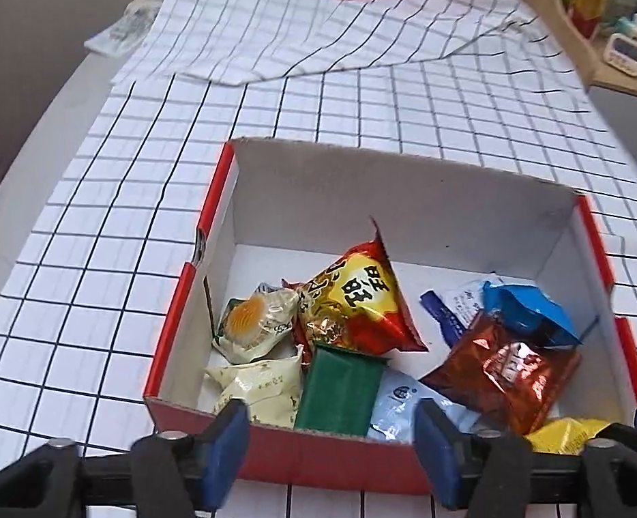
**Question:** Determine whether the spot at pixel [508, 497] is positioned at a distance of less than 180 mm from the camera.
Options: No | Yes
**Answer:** Yes

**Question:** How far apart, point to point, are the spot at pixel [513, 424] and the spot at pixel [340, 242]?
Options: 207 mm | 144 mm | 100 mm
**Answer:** 207 mm

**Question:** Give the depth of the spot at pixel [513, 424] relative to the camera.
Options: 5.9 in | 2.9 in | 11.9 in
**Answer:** 11.9 in

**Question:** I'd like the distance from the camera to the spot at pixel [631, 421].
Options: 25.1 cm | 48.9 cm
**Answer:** 25.1 cm

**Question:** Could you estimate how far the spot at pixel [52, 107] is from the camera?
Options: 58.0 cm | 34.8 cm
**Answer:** 58.0 cm

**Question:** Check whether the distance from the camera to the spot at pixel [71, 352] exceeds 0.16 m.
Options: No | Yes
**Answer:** Yes

